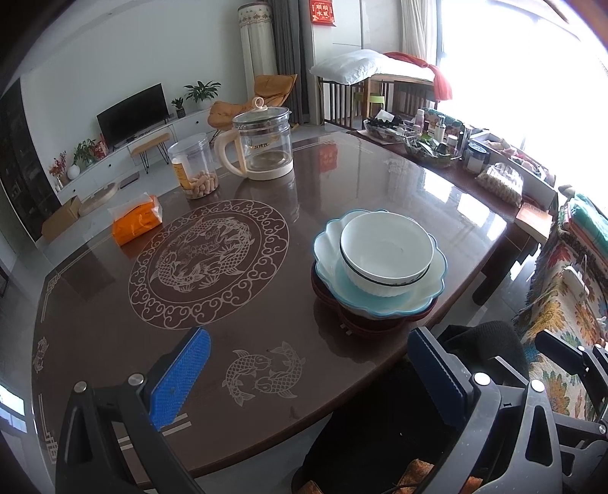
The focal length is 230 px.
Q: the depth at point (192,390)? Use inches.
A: 10.2 in
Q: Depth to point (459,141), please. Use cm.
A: 79.3 cm
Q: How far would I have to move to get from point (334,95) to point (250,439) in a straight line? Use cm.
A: 259.8 cm
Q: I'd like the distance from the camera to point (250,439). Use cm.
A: 22.0 cm
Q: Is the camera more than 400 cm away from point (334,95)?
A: No
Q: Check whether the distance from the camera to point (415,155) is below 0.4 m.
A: No
